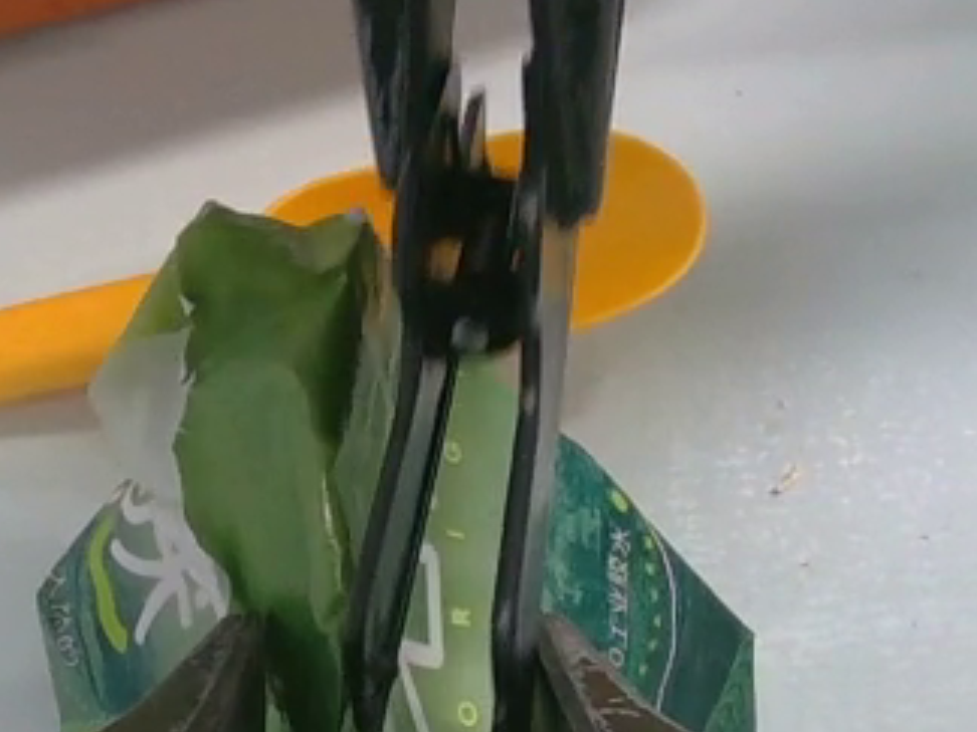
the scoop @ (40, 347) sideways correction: 3.9 in left
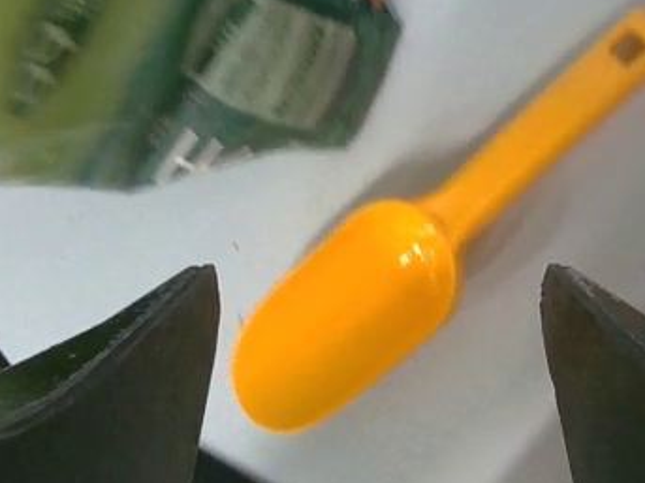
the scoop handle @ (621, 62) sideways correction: 3.6 in right
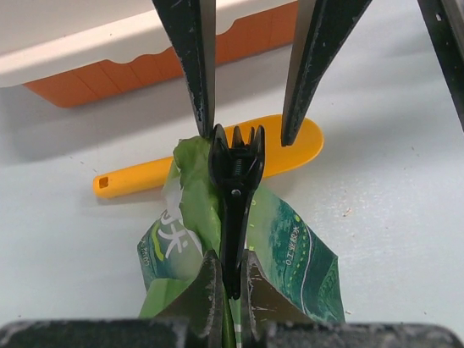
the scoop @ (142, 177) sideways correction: 3.6 in left
